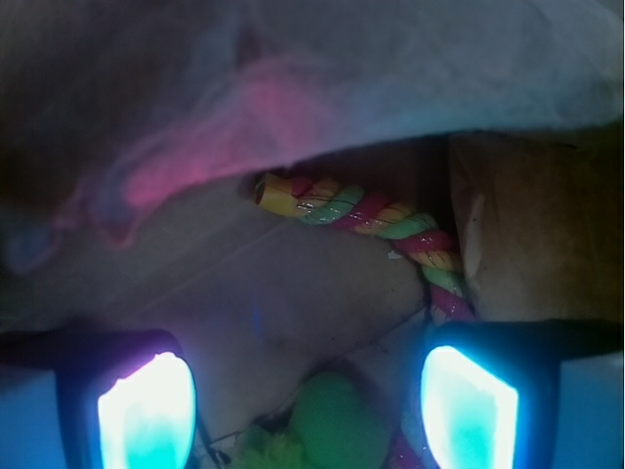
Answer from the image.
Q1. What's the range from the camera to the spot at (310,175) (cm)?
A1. 12.1

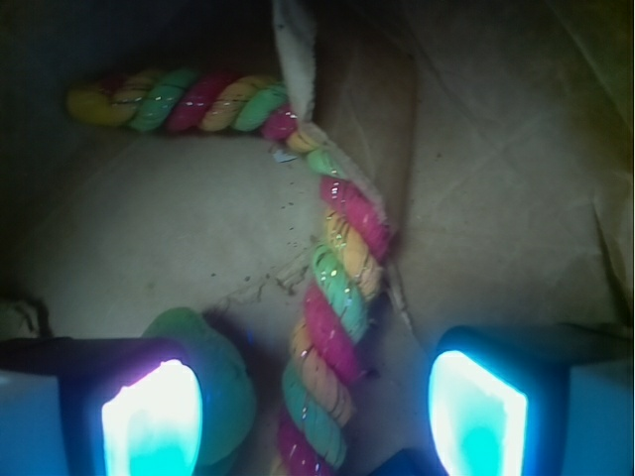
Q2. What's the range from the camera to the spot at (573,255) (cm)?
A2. 9.1

